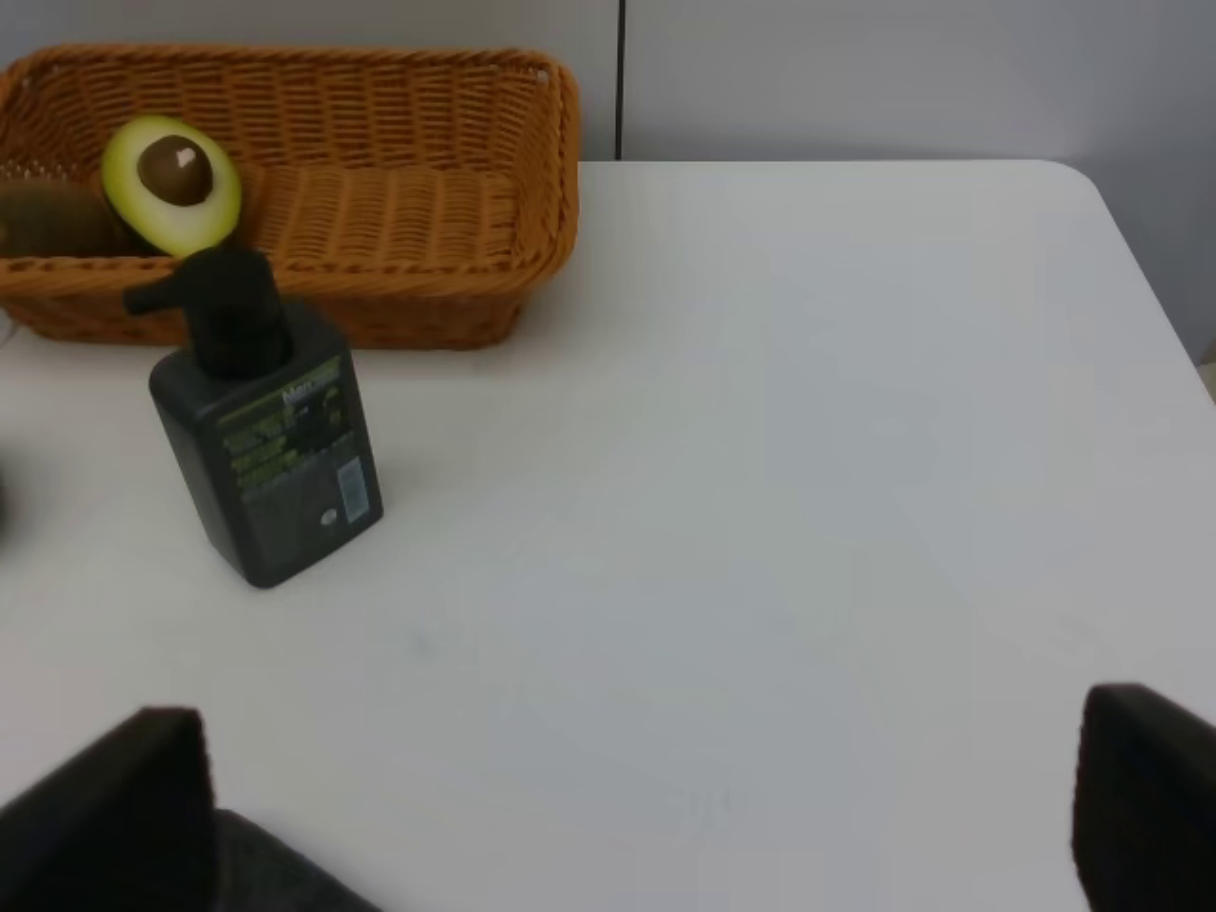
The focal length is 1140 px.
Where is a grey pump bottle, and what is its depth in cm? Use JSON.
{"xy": [268, 445], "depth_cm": 40.7}
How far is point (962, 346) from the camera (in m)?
0.560
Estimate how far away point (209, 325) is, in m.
0.372
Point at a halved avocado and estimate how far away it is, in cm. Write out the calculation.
Pixel: (171, 179)
Opposite edges: (131, 226), (214, 142)
Apparent size = √((214 - 131)² + (226 - 142)²) = 118 px
True size ≈ 6.1 cm
Depth = focal length × true size / apparent size = 1140 × 6.1 / 118 = 58.9 cm
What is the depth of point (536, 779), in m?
0.401
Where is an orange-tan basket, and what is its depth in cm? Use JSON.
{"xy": [418, 304], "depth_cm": 51.3}
